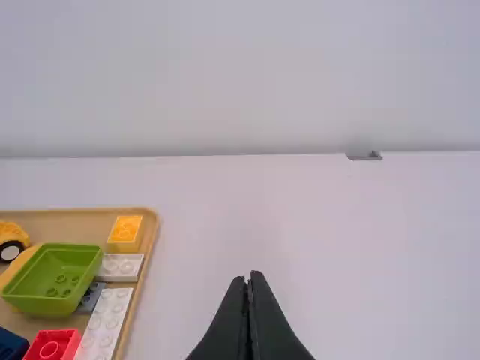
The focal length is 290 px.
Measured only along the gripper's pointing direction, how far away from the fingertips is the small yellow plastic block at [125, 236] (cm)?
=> 21.2 cm
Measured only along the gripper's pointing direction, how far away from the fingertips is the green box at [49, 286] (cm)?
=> 14.0 cm
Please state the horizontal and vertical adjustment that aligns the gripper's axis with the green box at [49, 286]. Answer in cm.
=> Left by 19.4 cm / down by 14.4 cm
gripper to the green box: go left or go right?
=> Left
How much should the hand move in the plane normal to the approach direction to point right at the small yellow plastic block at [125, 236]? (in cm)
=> Left by 14.4 cm / down by 13.7 cm
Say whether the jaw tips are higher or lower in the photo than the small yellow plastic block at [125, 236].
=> Lower
